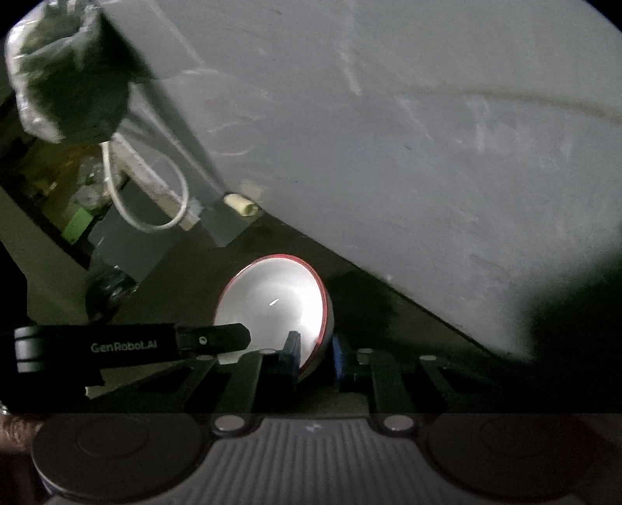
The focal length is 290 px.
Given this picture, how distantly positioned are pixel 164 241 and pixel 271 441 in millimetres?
1222

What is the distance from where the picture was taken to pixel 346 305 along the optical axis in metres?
0.210

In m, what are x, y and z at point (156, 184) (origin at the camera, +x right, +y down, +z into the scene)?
(-0.439, -0.236, 0.687)

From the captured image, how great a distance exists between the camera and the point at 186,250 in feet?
1.479

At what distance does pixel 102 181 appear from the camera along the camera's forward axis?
148.3cm

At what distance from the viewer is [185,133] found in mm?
357

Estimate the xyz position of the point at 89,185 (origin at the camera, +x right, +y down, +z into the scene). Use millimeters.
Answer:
(-1532, -572, 1458)

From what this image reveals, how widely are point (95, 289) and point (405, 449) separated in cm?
199.5

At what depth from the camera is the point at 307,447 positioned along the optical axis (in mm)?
49

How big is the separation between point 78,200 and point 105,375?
5.772 ft

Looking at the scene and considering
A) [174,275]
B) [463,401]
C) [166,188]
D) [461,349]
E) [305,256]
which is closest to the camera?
[463,401]

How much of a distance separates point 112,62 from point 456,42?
42.0 cm

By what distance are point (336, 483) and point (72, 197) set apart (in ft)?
7.378

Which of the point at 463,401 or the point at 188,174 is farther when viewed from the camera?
the point at 188,174

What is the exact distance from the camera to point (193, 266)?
39.8 centimetres

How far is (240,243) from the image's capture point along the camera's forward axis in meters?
0.355

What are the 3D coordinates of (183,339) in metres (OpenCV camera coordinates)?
(-0.075, 0.039, 0.148)

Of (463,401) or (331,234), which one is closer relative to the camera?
(463,401)

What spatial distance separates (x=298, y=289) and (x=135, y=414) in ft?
0.425

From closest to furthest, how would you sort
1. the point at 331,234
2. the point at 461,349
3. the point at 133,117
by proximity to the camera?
the point at 461,349 < the point at 331,234 < the point at 133,117

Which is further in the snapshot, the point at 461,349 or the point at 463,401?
the point at 461,349

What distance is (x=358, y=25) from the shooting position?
0.065 m

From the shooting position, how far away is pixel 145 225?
607 millimetres
